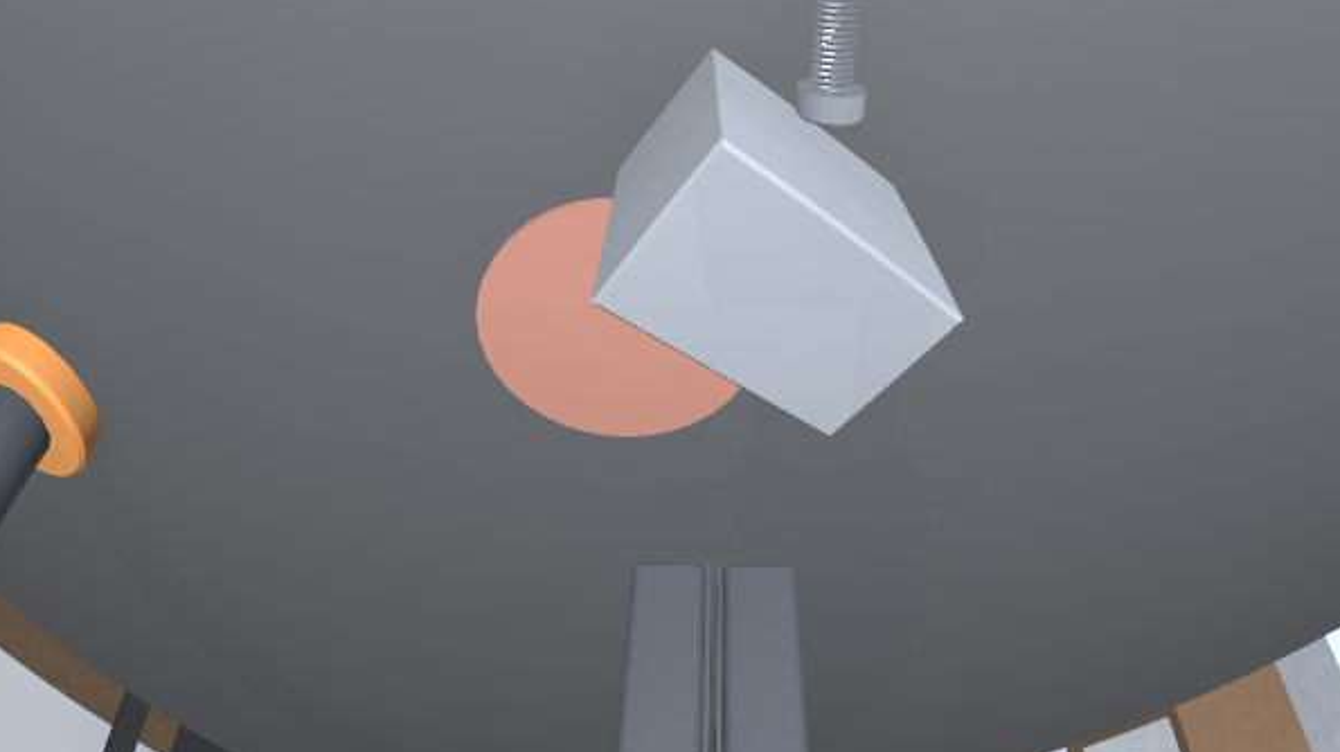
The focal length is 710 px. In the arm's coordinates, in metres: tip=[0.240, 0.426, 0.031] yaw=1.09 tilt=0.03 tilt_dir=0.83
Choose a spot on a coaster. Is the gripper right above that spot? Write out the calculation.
Coaster: at (582, 341)
Spot straight below the gripper: (707, 350)
Error right in the picture ≈ -0.041 m
Error up in the picture ≈ -0.049 m
Picture right, in the arm's axes = (cos(yaw), sin(yaw)) = (cos(1.09), sin(1.09)) = (0.462, 0.887)
Picture up, in the arm's axes = (-sin(yaw), cos(yaw)) = (-0.887, 0.462)
Move = error right × picture right + error up × picture up = -0.041 × (0.462, 0.887) + (-0.049) × (-0.887, 0.462) = (0.025, -0.059) m
New position = tip + move = (0.240, 0.426) + (0.025, -0.059) = (0.265, 0.367) m
Length of the move = √(0.025² + (-0.059)²) = 0.064 m
Lined up (within 0.02 m)? 0.064 ≥ 0.02, so no
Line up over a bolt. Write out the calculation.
Bolt: at (836, 21)
Spot straight below the gripper: (707, 350)
Error right in the picture ≈ 0.033 m
Error up in the picture ≈ 0.060 m
Picture right, in the arm's axes = (cos(yaw), sin(yaw)) = (cos(1.09), sin(1.09)) = (0.462, 0.887)
Picture up, in the arm's axes = (-sin(yaw), cos(yaw)) = (-0.887, 0.462)
Move = error right × picture right + error up × picture up = 0.033 × (0.462, 0.887) + 0.060 × (-0.887, 0.462) = (-0.038, 0.057) m
New position = tip + move = (0.240, 0.426) + (-0.038, 0.057) = (0.202, 0.483) m
Length of the move = √((-0.038)² + 0.057²) = 0.069 m
Lined up to begin with (within 0.02 m)? 0.069 ≥ 0.02, so no
